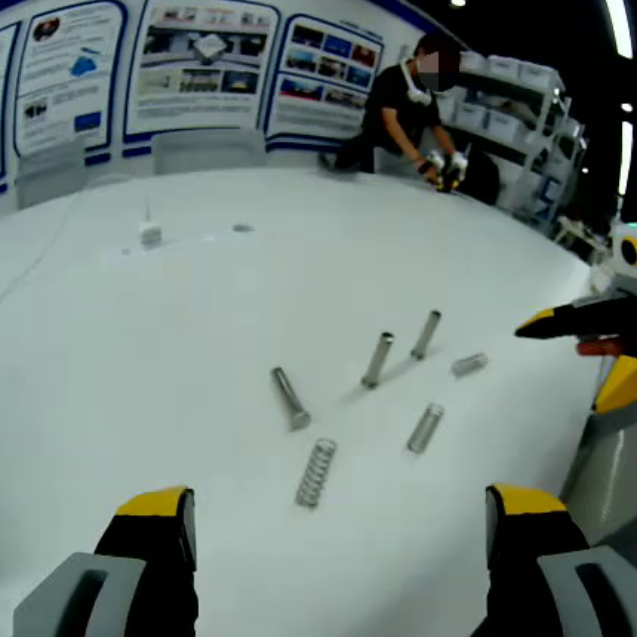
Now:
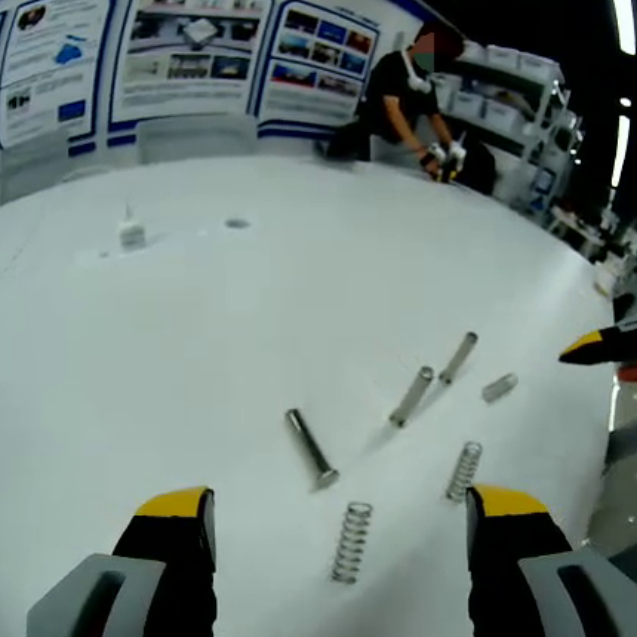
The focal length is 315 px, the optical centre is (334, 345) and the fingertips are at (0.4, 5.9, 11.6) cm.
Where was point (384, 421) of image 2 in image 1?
[357, 383]
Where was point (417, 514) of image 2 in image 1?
[379, 460]
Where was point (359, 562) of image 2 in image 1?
[320, 488]
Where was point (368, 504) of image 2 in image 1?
[332, 441]
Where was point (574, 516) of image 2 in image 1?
[545, 484]
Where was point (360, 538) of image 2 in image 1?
[323, 469]
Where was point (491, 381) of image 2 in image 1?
[460, 358]
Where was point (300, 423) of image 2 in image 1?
[282, 379]
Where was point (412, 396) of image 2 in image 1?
[378, 359]
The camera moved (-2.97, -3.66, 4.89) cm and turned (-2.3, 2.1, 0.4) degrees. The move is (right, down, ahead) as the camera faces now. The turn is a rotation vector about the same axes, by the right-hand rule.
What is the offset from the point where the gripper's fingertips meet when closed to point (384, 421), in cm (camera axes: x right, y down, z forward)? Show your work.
In image 1: (357, 383)
Lens distortion: small
Corrected for the turn = (357, 383) rotated by (2.3, -2.1, -0.4) degrees = (346, 370)
Shift in y = 370 − 421 = -51 px
Pixels from centre = 370 − 345 = 25 px
Depth = (focal length × move down − pixels from centre × move ahead) / shift = (315 × (-3.66) − 25 × 4.89) / (-51) = (-1152.9 − 122.25) / (-51) = -1275.15 / (-51) = 25.0 cm
Right of the camera ≈ 4.1 cm
Down from the camera ≈ 6.2 cm
Offset = (right, down, depth) − fingertips = (4.1, 6.2, 25.0) − (0.4, 5.9, 11.6) = (3.7, 0.3, 13.4) cm
Would closing now pinch that exact spot? no
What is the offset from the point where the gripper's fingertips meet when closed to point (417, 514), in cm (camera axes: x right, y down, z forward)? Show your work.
In image 1: (379, 460)
Lens distortion: too large to triangulate
Depth ≈ 18.8 cm
Right of the camera ≈ 5.6 cm
Down from the camera ≈ 11.6 cm
Offset = (right, down, depth) − fingertips = (5.6, 11.6, 18.8) − (0.4, 5.9, 11.6) = (5.2, 5.7, 7.2) cm
Would closing now pinch that exact spot? no
